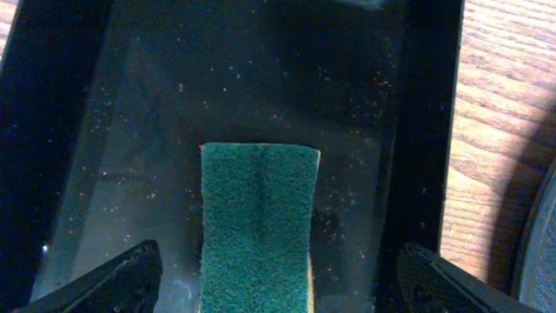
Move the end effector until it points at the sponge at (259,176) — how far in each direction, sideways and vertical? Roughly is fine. 1 cm left; 0 cm up.
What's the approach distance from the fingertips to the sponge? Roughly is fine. ~5 cm.
